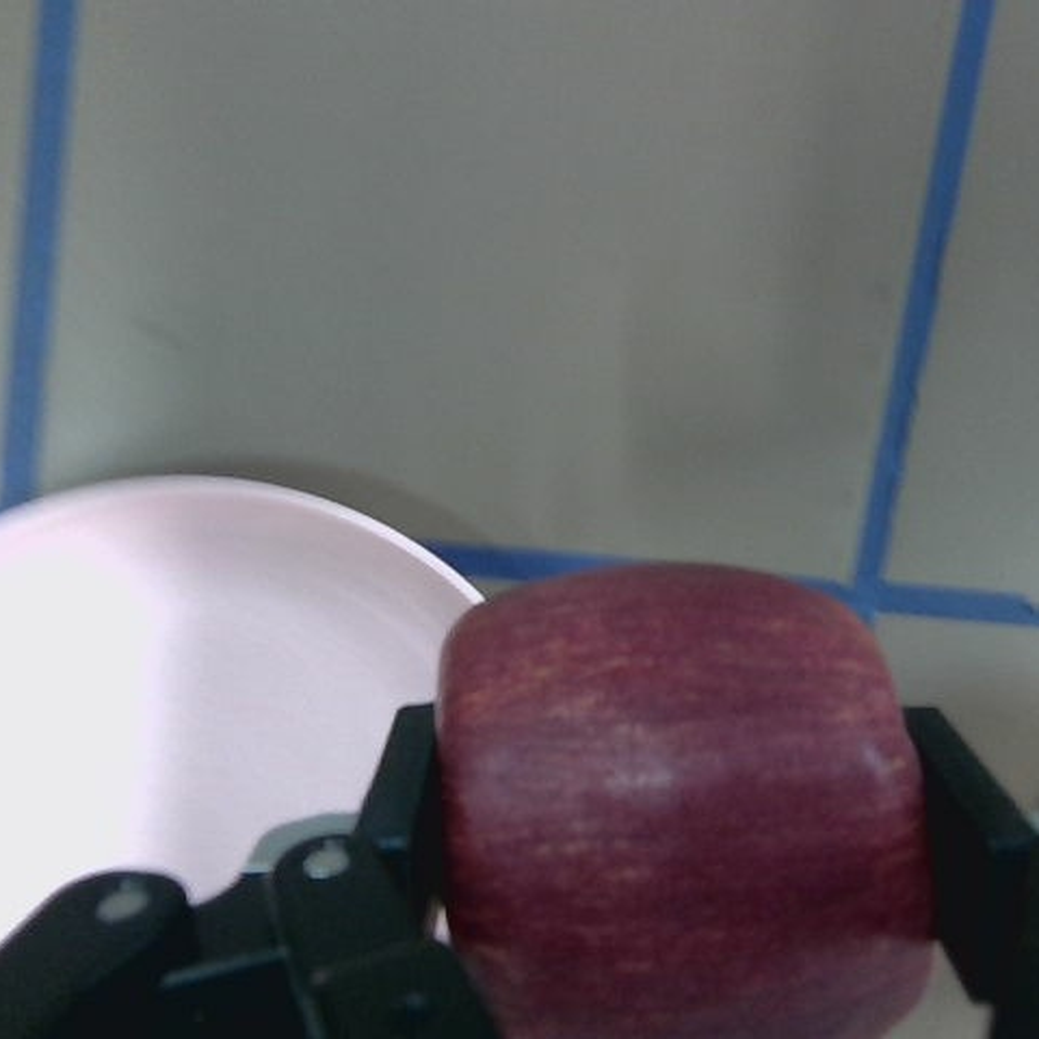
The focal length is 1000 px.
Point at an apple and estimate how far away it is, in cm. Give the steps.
Position in the image: (682, 778)
Endpoints: (444, 800), (921, 800)
Apparent size = 921 − 444 = 477 px
Real size ≈ 6.3 cm
Distance from the camera = focal length × real size ÷ apparent size = 1000 × 6.3 ÷ 477 = 13.2 cm
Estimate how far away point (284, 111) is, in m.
0.265
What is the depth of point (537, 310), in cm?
28.0
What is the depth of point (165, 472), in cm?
26.9
